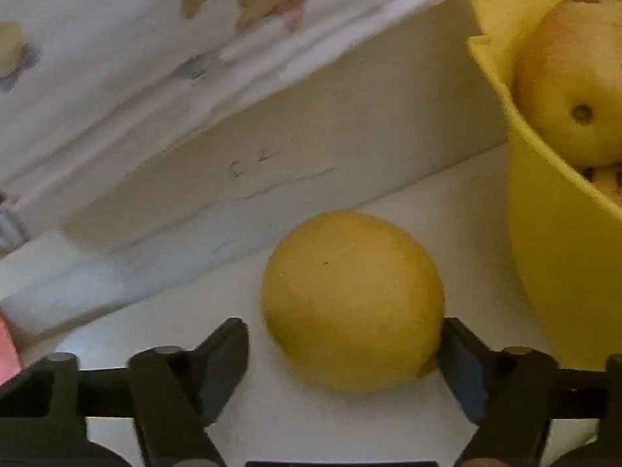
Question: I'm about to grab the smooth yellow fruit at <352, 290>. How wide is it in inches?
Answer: 1.9 inches

